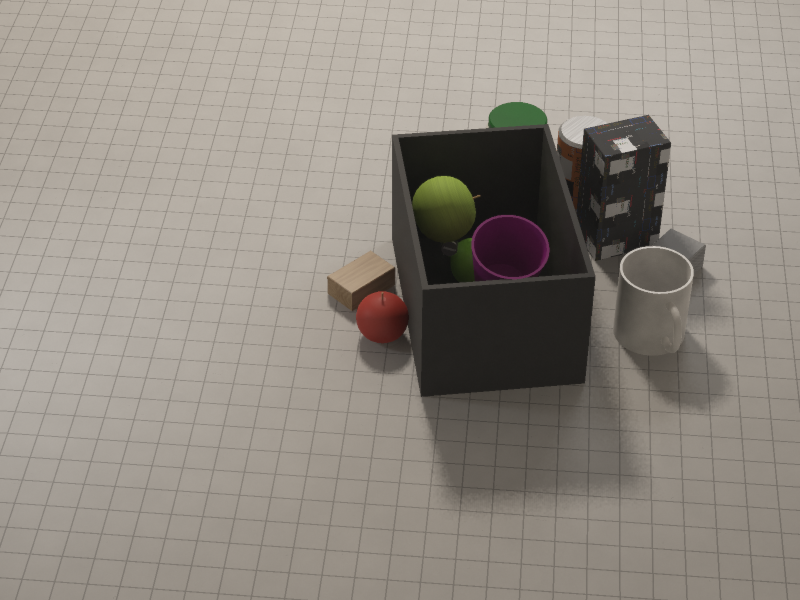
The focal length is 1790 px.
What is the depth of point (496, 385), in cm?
214.3
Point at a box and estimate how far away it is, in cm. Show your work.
Pixel: (622, 186)
Endpoints: (616, 255), (628, 119)
Size in the image = sqrt((628 - 616)^2 + (255 - 119)^2) = 137 px
Physical size ≈ 18.2 cm
Depth = focal length * physical size / size in the image = 1790 * 18.2 / 137 = 237.8 cm
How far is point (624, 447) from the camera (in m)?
2.078
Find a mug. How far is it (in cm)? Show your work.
Pixel: (650, 311)
Endpoints: (644, 354), (660, 247)
Size in the image = sqrt((660 - 644)^2 + (354 - 247)^2) = 108 px
Physical size ≈ 13.3 cm
Depth = focal length * physical size / size in the image = 1790 * 13.3 / 108 = 220.4 cm
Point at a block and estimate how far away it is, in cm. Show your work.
Pixel: (360, 279)
Endpoints: (333, 297), (389, 263)
Size in the image = sqrt((389 - 333)^2 + (297 - 263)^2) = 66 px
Physical size ≈ 8.5 cm
Depth = focal length * physical size / size in the image = 1790 * 8.5 / 66 = 230.5 cm
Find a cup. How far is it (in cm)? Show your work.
Pixel: (508, 249)
Endpoints: (472, 249), (548, 244)
Size in the image = sqrt((548 - 472)^2 + (249 - 244)^2) = 76 px
Physical size ≈ 8.9 cm
Depth = focal length * physical size / size in the image = 1790 * 8.9 / 76 = 209.6 cm
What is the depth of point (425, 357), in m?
2.098
